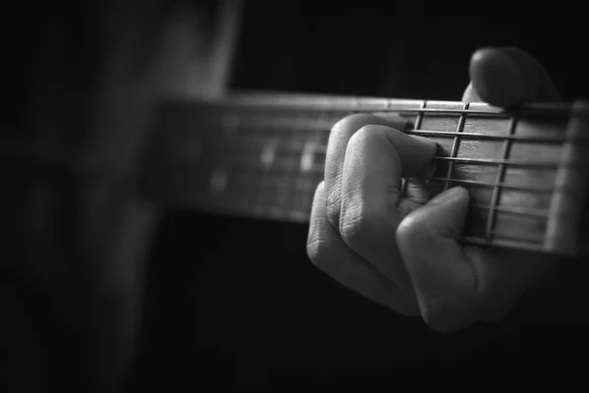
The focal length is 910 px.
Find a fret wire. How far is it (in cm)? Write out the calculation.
Location: (499, 180)
Edges: (487, 239), (513, 116)
Span in the image = sqrt((513 - 487)**2 + (239 - 116)**2) = 126 px
Actual span ~ 4.3 cm
Distance = focal length * actual span / span in the image = 910 * 4.3 / 126 = 31.1 cm
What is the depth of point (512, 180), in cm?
31.0
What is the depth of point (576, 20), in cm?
45.8
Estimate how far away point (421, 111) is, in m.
0.345
